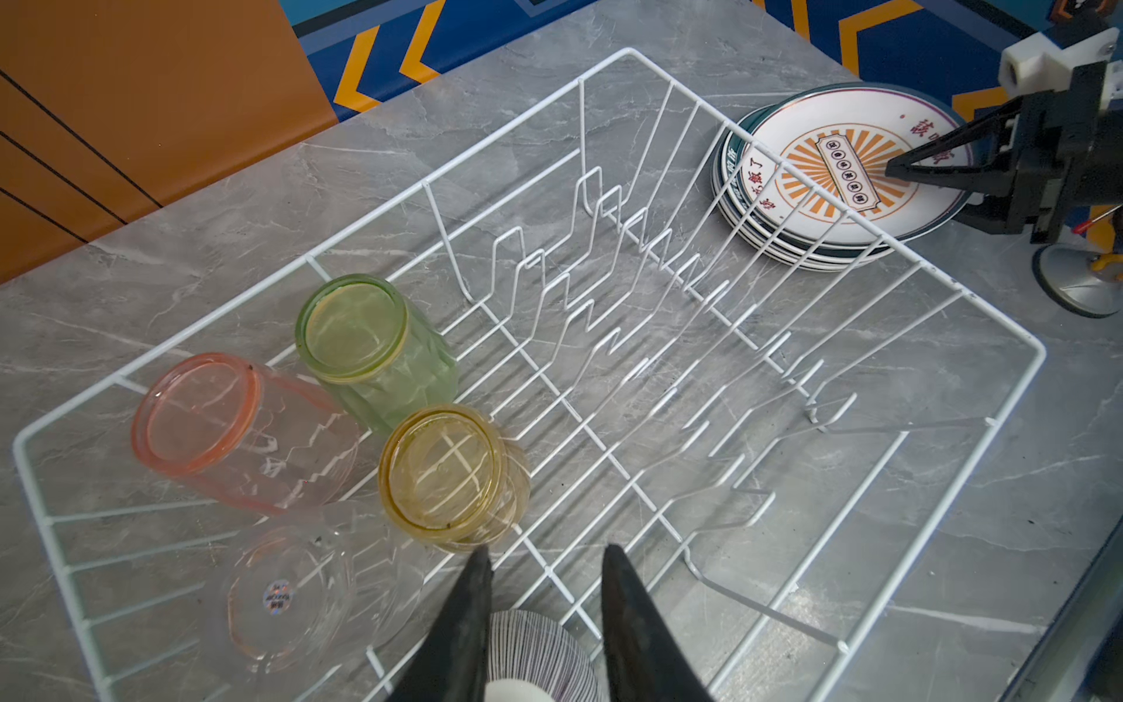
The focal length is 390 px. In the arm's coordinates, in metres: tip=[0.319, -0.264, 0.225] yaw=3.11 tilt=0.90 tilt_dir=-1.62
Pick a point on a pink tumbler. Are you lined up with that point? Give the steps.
Pink tumbler: pixel (243, 432)
Spot straight below the gripper: (538, 551)
Gap right in the picture ≈ -0.153 m
Gap up in the picture ≈ 0.055 m
Picture right, in the arm's axes = (cos(yaw), sin(yaw)) = (cos(3.11), sin(3.11)) = (-1.000, 0.032)
Picture up, in the arm's axes = (-sin(yaw), cos(yaw)) = (-0.032, -1.000)
Move = gap right × picture right + gap up × picture up = -0.153 × (-1.000, 0.032) + 0.055 × (-0.032, -1.000) = (0.151, -0.060) m
Goal = tip + move = (0.319, -0.264) + (0.151, -0.060) = (0.470, -0.324) m
Distance to move = √(0.151² + (-0.060)²) = 0.162 m
Lined up (within 0.02 m)? 0.162 ≥ 0.02, so no
